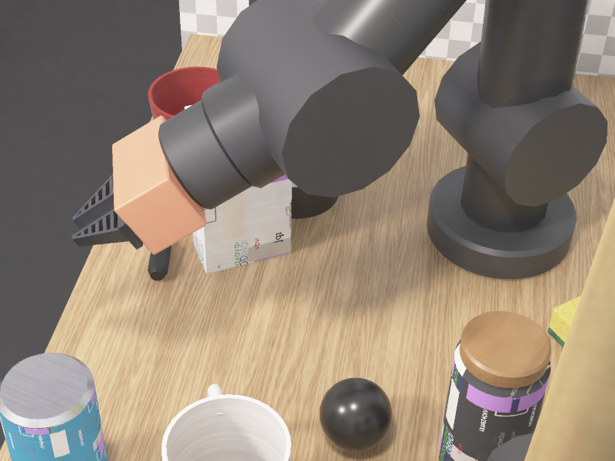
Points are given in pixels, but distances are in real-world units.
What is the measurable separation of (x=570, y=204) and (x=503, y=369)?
335 mm

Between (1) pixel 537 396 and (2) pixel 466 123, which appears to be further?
(2) pixel 466 123

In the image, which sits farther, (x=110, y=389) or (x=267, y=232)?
(x=267, y=232)

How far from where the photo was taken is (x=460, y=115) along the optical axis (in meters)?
0.94

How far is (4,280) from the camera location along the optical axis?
2.19m

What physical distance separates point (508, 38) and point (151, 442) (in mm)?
427

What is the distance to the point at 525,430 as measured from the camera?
0.77 metres

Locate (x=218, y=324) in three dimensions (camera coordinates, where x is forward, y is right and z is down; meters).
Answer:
(0.944, -0.078, 0.082)

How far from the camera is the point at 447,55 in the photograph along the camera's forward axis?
1264 millimetres

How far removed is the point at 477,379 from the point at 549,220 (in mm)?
303

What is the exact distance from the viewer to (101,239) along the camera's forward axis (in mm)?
782

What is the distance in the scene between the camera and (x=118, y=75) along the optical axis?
274.7 centimetres

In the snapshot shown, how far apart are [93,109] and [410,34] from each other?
199.3 centimetres

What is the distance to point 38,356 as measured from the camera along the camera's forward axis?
0.75 m

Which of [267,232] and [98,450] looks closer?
[98,450]

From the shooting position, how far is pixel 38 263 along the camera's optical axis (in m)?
2.23

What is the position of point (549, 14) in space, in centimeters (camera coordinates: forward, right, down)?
(83.5, 18.7, -16.7)
